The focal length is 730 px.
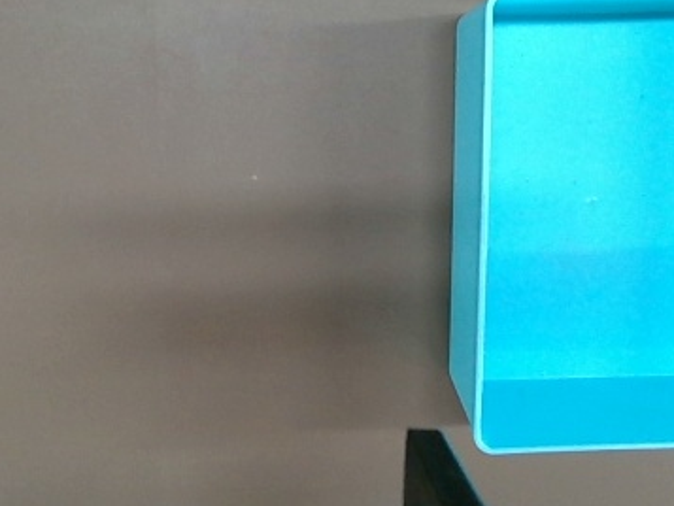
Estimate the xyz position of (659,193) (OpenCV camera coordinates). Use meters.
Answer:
(0.257, -0.049, 0.618)

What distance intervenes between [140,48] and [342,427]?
0.354 meters

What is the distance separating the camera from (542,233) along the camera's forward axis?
0.615 metres

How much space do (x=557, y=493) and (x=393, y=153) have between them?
32.9 cm

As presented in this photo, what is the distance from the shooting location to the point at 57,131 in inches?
21.64

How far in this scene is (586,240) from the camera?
621 millimetres

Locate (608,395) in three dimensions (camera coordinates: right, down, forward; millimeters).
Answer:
(215, 112, 628)

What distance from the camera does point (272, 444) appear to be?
63.3 cm

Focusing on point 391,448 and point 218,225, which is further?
point 391,448

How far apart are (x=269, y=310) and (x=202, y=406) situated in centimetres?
10.0

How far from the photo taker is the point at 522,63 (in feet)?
1.901

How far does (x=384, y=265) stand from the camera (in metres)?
0.607

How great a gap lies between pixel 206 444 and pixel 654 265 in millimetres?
398

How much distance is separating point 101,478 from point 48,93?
0.328 meters

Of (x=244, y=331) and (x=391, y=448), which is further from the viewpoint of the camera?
(x=391, y=448)

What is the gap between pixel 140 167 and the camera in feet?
1.851

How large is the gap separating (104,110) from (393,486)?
1.306 ft

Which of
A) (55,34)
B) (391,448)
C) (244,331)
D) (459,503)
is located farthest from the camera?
(391,448)

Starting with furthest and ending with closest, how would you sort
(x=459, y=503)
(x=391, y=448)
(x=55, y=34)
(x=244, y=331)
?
(x=391, y=448) → (x=244, y=331) → (x=55, y=34) → (x=459, y=503)

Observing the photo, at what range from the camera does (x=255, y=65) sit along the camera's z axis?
21.90 inches

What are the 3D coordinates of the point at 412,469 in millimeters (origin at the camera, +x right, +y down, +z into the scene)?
(14, 41, 147)

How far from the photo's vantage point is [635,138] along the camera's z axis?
605 mm

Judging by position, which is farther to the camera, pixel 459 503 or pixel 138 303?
pixel 138 303
